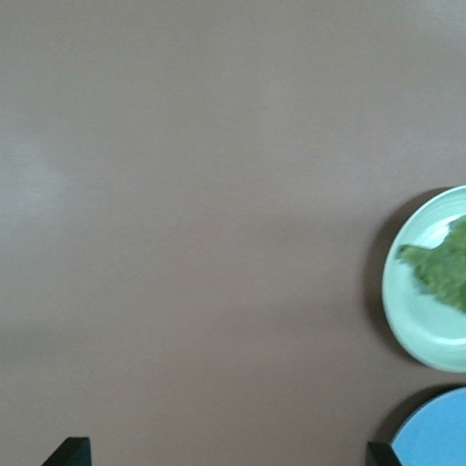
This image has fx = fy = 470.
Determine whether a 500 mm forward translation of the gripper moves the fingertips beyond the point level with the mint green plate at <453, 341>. Yes.
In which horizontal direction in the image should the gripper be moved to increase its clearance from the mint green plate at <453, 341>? Left.
